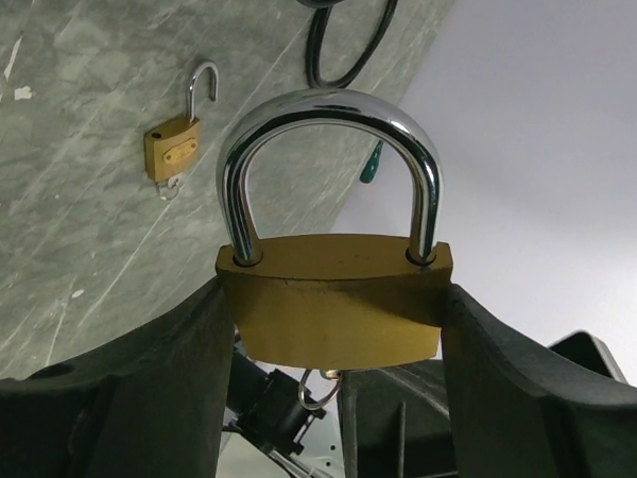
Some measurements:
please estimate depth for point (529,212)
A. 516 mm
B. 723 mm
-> B.
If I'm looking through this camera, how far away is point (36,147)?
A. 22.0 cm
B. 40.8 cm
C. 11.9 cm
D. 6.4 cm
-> A.
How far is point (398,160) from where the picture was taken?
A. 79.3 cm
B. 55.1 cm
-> A.
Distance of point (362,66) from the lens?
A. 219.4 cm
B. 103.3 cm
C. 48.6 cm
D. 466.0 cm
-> C.
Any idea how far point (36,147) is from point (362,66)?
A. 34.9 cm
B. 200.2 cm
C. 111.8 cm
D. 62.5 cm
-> A.
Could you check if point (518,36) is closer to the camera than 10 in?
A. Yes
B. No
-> B.
